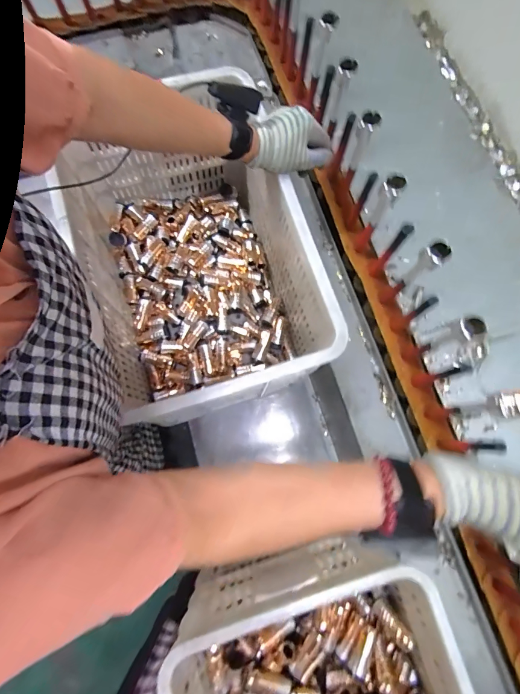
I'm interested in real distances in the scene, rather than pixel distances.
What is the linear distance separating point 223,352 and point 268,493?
42.3cm

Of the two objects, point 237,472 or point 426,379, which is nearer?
point 237,472

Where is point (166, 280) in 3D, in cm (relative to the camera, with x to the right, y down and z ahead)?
(-20.6, -14.6, 76.8)

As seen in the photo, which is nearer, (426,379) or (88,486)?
(88,486)

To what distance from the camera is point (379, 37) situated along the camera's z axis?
85.1 centimetres

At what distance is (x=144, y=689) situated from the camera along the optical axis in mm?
619

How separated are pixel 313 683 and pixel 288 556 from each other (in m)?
0.189

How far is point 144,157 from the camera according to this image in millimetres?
698

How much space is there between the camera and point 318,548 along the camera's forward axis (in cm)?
59.7

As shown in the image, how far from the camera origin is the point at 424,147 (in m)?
0.721

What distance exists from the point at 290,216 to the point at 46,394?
1.390 ft

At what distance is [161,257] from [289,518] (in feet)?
2.041

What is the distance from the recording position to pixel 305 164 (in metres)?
0.523

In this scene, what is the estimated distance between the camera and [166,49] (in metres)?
0.759

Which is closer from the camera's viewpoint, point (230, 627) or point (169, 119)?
point (169, 119)

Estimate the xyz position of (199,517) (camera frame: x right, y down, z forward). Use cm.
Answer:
(-5.0, 14.1, 28.8)

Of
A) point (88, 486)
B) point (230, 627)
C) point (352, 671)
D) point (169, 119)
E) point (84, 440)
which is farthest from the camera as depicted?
point (352, 671)

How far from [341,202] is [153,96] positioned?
401 millimetres

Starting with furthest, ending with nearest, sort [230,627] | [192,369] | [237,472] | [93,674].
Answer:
[93,674]
[192,369]
[230,627]
[237,472]

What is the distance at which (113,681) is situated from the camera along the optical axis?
1269 mm

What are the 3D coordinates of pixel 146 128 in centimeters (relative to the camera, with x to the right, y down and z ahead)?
(-12.6, -24.2, 38.6)

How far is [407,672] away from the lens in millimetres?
542

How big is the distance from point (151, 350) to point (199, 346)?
10.9 cm
